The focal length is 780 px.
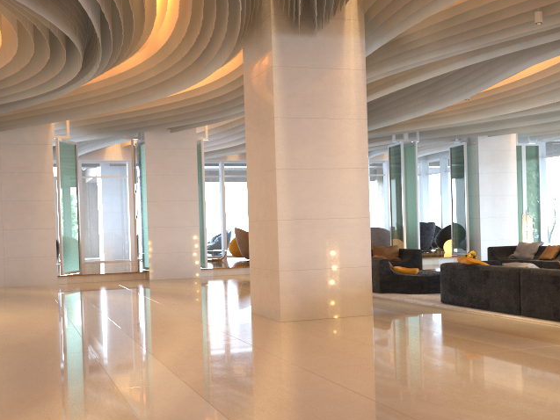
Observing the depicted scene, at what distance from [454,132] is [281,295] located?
12832mm

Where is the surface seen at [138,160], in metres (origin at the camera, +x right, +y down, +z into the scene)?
(-3.53, -1.23, 19.62)

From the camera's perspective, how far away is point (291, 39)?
9.65 metres

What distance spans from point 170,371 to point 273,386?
1146 mm

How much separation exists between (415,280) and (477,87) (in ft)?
13.4

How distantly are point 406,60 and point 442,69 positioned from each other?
997mm

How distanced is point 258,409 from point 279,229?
4718mm

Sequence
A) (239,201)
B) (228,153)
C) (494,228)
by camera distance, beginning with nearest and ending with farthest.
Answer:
(494,228) < (228,153) < (239,201)

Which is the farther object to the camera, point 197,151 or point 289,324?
point 197,151

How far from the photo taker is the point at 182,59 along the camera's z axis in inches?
486

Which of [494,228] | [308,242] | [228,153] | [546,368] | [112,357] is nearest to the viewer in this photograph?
[546,368]

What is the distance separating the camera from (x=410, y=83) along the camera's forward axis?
13282 mm

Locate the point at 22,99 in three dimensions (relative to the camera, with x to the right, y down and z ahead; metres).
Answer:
(-4.71, -2.01, 14.46)

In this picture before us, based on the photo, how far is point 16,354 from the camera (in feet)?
24.9

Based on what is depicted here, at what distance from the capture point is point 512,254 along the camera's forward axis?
1687cm

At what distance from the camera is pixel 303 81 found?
31.8 feet

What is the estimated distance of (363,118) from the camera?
9938mm

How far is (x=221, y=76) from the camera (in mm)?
14253

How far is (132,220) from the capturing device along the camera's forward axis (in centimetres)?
2589

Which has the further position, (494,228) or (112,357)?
(494,228)

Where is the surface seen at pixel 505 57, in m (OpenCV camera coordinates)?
(3.57, -2.41, 12.36)

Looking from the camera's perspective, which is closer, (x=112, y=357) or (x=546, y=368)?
(x=546, y=368)

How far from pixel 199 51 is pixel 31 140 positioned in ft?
26.7
